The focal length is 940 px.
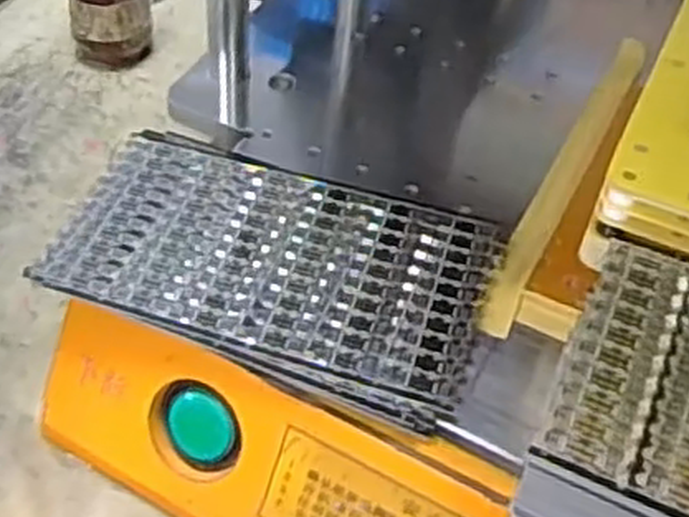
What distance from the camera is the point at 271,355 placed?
0.422 meters

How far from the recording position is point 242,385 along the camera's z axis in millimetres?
437

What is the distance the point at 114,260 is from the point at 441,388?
0.537 feet

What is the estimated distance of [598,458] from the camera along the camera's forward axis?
335mm

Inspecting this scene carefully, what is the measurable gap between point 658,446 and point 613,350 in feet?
0.129

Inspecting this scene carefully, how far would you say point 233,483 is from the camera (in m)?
0.448

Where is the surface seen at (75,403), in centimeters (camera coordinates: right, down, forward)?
(-13.7, 7.3, 46.9)

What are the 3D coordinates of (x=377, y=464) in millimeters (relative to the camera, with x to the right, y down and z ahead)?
(12, 87, 420)

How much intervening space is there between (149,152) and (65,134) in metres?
0.192

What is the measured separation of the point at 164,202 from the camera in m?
0.478

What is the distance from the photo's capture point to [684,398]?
357 millimetres

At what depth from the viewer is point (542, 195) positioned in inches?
20.64

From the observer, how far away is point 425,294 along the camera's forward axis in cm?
45.1

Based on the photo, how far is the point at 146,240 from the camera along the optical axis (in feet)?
1.511

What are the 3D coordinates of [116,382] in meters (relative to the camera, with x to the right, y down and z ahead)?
(-0.114, 0.061, 0.463)
